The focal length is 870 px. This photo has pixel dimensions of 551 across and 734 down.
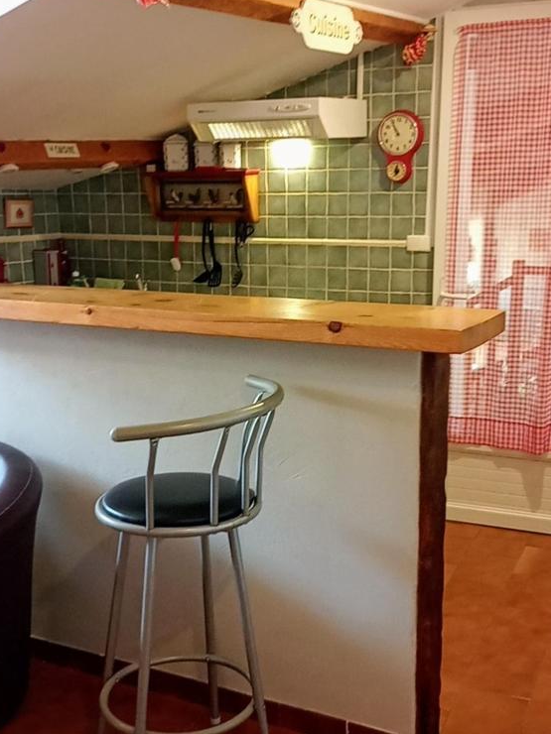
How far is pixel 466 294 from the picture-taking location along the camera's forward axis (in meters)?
3.91

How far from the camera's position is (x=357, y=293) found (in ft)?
13.6

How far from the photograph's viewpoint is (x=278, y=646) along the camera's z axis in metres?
2.40

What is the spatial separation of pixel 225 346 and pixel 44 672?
4.15 feet

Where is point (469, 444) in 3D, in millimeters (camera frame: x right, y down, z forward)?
(908, 366, 4076)

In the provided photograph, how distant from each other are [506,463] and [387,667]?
77.7 inches

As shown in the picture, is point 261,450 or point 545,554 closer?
point 261,450

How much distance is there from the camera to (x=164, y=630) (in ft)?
8.44

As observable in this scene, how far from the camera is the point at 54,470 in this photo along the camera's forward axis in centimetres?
267

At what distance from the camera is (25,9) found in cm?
253

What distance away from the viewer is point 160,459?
2488 millimetres

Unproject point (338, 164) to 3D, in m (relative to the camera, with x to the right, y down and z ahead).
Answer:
(0.29, -0.96, 4.10)

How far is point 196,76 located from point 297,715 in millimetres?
2537

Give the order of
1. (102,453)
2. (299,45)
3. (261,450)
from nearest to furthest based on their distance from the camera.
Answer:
(261,450) < (102,453) < (299,45)

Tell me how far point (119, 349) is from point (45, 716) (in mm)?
1097

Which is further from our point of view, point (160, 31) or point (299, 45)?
point (299, 45)

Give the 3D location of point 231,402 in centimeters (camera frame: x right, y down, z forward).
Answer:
(-12, 10, 237)

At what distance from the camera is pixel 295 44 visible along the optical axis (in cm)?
352

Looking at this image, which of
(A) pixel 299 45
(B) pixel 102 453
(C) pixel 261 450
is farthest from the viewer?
(A) pixel 299 45

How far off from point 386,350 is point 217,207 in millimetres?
2394

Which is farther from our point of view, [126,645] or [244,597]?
[126,645]

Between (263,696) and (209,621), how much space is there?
10.1 inches

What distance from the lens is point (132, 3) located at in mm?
2671
